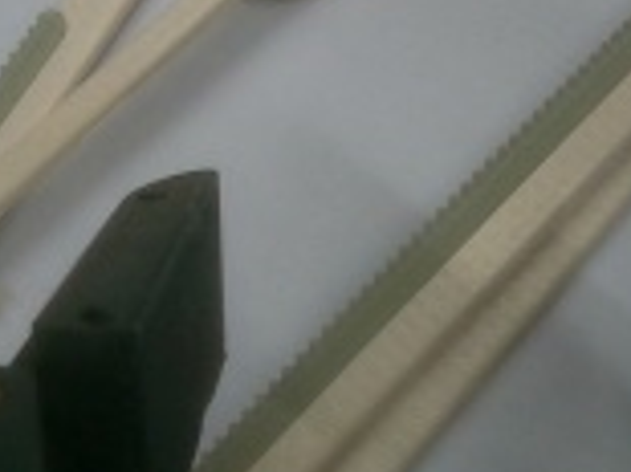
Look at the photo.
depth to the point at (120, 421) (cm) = 7.0
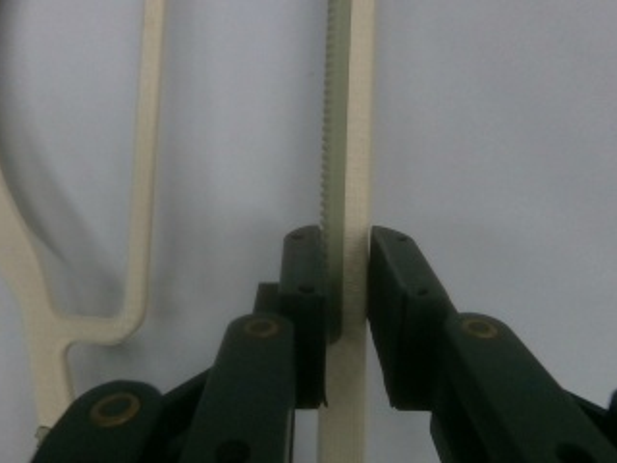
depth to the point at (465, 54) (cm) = 12.8
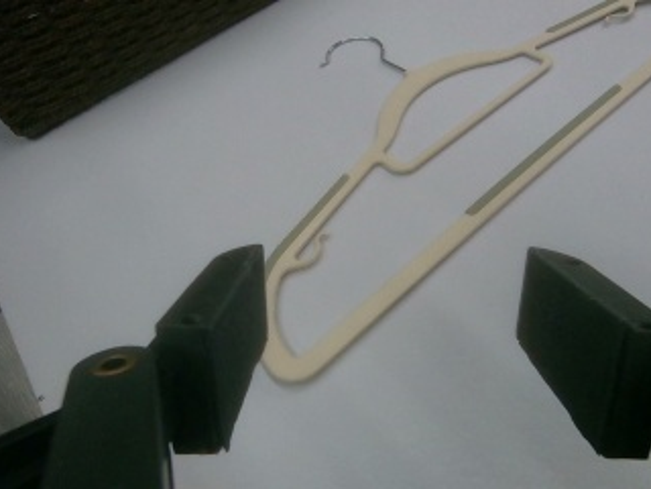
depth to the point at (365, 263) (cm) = 24.4
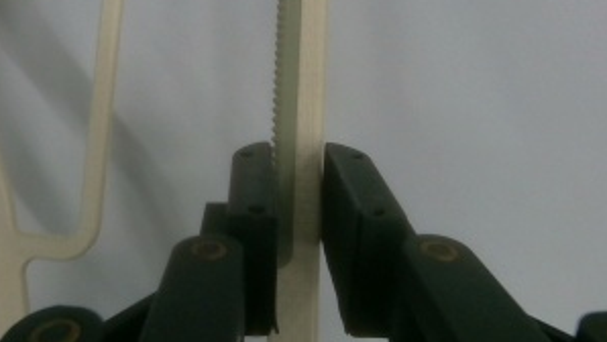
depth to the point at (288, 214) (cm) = 9.0
